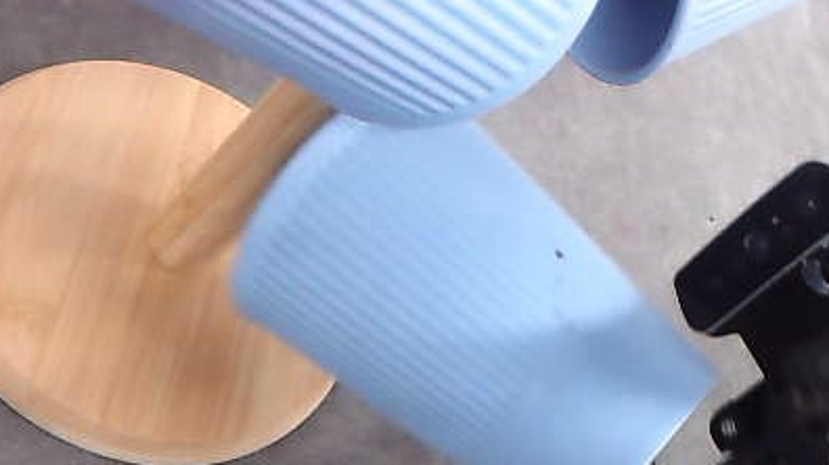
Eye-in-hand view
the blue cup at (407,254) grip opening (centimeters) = 7
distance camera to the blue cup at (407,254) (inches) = 9
